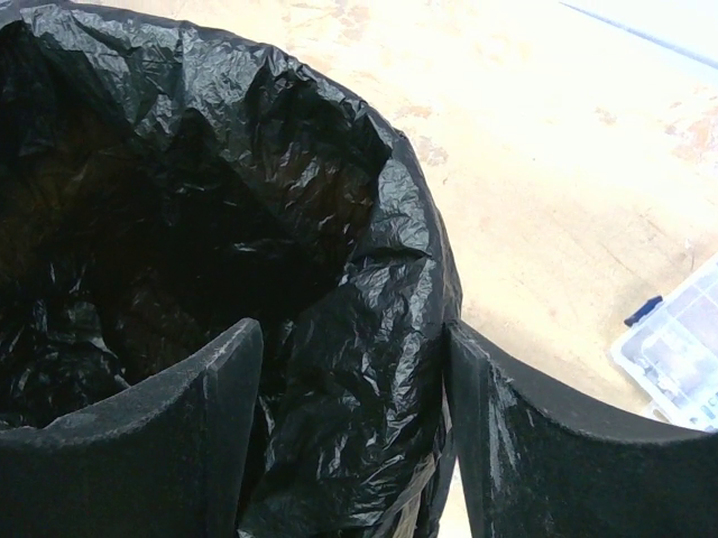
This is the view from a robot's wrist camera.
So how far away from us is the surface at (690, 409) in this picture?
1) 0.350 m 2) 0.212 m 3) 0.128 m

1

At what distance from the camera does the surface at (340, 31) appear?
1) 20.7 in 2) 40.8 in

1

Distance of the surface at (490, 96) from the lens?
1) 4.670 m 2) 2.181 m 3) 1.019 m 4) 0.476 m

4

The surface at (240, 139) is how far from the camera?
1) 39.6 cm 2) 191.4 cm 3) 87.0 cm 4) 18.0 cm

4

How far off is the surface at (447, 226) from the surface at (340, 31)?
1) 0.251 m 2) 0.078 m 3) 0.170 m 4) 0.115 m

1

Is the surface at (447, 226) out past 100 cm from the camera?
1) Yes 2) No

2

